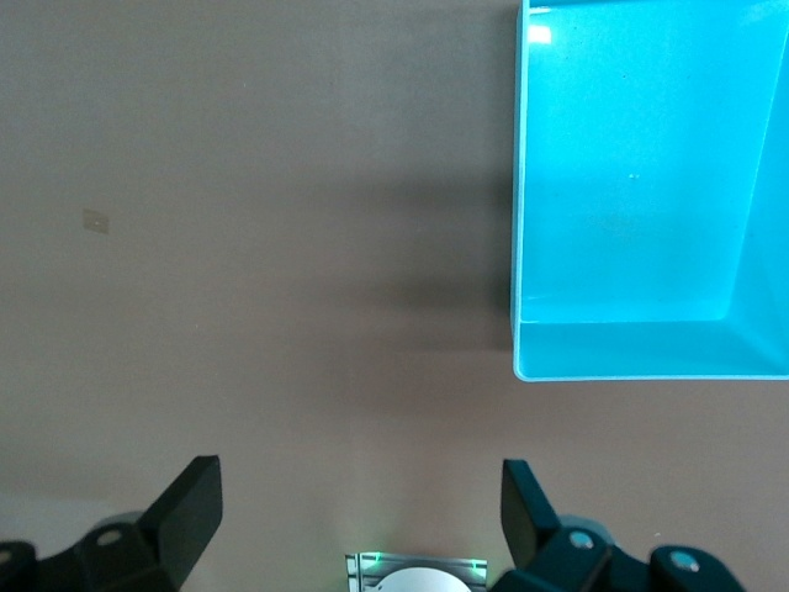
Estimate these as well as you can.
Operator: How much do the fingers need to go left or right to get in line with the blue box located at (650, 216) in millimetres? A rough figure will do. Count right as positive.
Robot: 258
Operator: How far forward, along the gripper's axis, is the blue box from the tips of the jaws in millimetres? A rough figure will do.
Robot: 306
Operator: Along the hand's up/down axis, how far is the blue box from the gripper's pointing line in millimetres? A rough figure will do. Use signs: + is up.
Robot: 104
